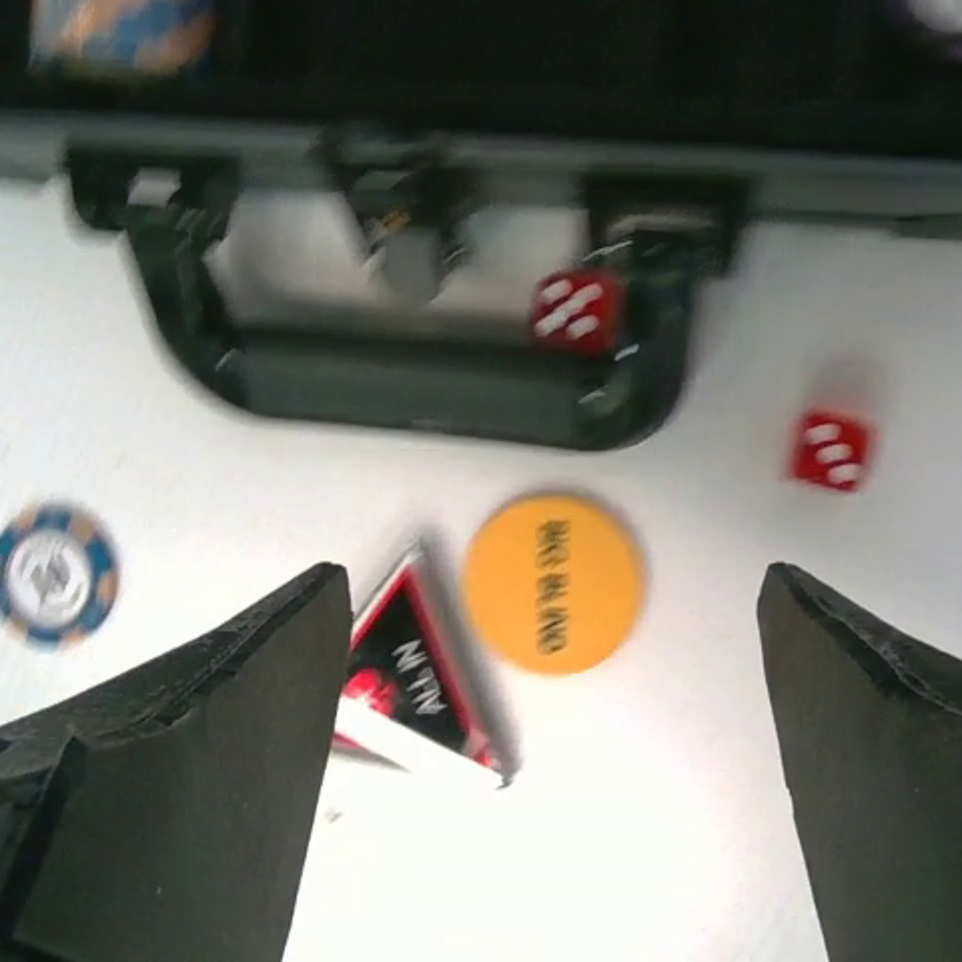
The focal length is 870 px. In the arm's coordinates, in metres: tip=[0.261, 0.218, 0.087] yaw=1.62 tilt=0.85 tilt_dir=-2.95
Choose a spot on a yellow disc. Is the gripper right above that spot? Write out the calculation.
Yellow disc: pixel (554, 572)
Spot straight below the gripper: (604, 529)
Gap right in the image ≈ -0.014 m
Gap up in the image ≈ -0.011 m
Image right, in the arm's axes = (cos(yaw), sin(yaw)) = (cos(1.62), sin(1.62)) = (-0.049, 0.999)
Image up, in the arm's axes = (-sin(yaw), cos(yaw)) = (-0.999, -0.049)
Move = gap right × image right + gap up × image up = -0.014 × (-0.049, 0.999) + (-0.011) × (-0.999, -0.049) = (0.012, -0.013) m
New position = tip + move = (0.261, 0.218) + (0.012, -0.013) = (0.273, 0.205) m
Length of the move = √(0.012² + (-0.013)²) = 0.018 m
Lined up (within 0.02 m)? 0.018 < 0.02, so yes
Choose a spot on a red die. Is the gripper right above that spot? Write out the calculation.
Red die: pixel (578, 299)
Spot straight below the gripper: (604, 529)
Gap right in the image ≈ -0.005 m
Gap up in the image ≈ 0.057 m
Image right, in the arm's axes = (cos(yaw), sin(yaw)) = (cos(1.62), sin(1.62)) = (-0.049, 0.999)
Image up, in the arm's axes = (-sin(yaw), cos(yaw)) = (-0.999, -0.049)
Move = gap right × image right + gap up × image up = -0.005 × (-0.049, 0.999) + 0.057 × (-0.999, -0.049) = (-0.057, -0.008) m
New position = tip + move = (0.261, 0.218) + (-0.057, -0.008) = (0.204, 0.210) m
Length of the move = √((-0.057)² + (-0.008)²) = 0.058 m
Lined up (within 0.02 m)? 0.058 ≥ 0.02, so no
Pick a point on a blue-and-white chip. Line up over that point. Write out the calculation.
Blue-and-white chip: pixel (53, 556)
Spot straight below the gripper: (604, 529)
Gap right in the image ≈ -0.164 m
Gap up in the image ≈ -0.011 m
Image right, in the arm's axes = (cos(yaw), sin(yaw)) = (cos(1.62), sin(1.62)) = (-0.049, 0.999)
Image up, in the arm's axes = (-sin(yaw), cos(yaw)) = (-0.999, -0.049)
Move = gap right × image right + gap up × image up = -0.164 × (-0.049, 0.999) + (-0.011) × (-0.999, -0.049) = (0.019, -0.163) m
New position = tip + move = (0.261, 0.218) + (0.019, -0.163) = (0.280, 0.055) m
Length of the move = √(0.019² + (-0.163)²) = 0.164 m
Lined up before the move (within 0.02 m)? 0.164 ≥ 0.02, so no
